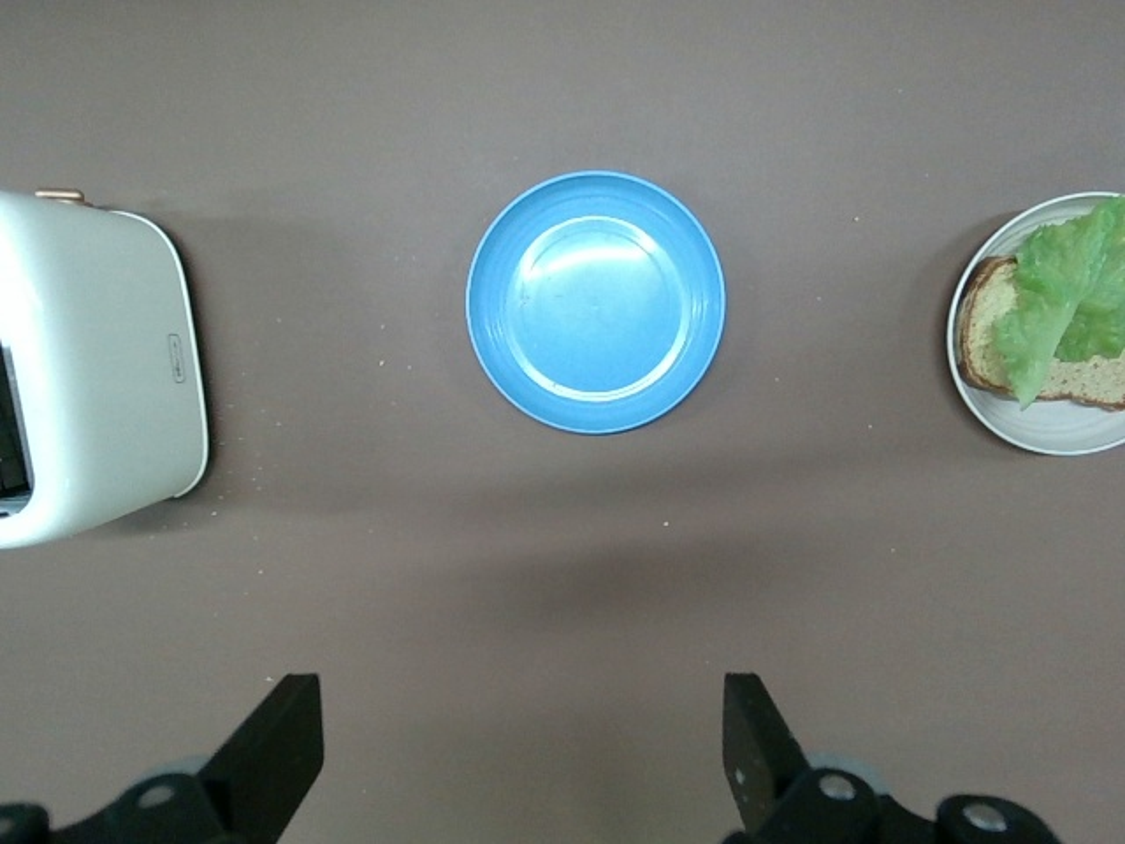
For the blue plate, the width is 8 inches.
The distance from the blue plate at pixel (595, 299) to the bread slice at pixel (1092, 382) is 16 inches.
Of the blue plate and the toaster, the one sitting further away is the blue plate.
